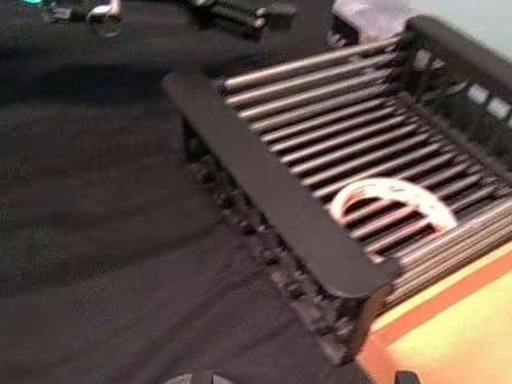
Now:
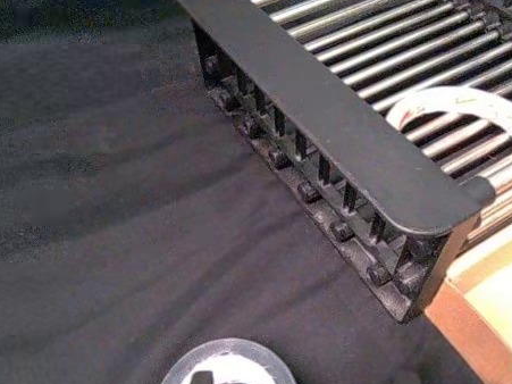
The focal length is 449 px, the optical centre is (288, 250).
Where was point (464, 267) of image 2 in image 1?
[384, 324]
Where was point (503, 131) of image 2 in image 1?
[424, 216]
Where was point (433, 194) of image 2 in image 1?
[357, 269]
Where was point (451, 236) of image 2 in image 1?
[368, 301]
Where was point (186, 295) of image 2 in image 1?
[162, 338]
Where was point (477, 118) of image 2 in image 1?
[404, 205]
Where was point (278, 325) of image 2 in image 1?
[238, 365]
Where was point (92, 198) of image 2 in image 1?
[83, 251]
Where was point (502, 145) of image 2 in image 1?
[422, 228]
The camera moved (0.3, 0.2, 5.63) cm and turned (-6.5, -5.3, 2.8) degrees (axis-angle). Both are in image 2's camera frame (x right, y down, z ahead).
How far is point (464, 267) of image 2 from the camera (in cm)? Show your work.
Same point in image 1: (384, 324)
Lens distortion: small
With the camera's turn undone = (384, 324) rotated by (6.5, 5.3, -2.8) degrees = (429, 268)
Parallax in x = 429 − 464 = -35 px
Pixels from centre = 429 − 288 = 141 px
Depth = (focal length × move right − pixels from centre × move ahead) / parallax = (449 × 0.3 − 141 × 5.63) / (-35) = (134.7 − 793.83) / (-35) = -659.13 / (-35) = 18.8 cm
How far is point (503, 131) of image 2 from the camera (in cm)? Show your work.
Same point in image 1: (424, 216)
Lens distortion: small
With the camera's turn undone = (424, 216) rotated by (6.5, 5.3, -2.8) degrees = (470, 154)
Parallax in x = 470 − 503 = -33 px
Pixels from centre = 470 − 288 = 182 px
Depth = (focal length × move right − pixels from centre × move ahead) / parallax = (449 × 0.3 − 182 × 5.63) / (-33) = (134.7 − 1024.66) / (-33) = -889.96 / (-33) = 27.0 cm
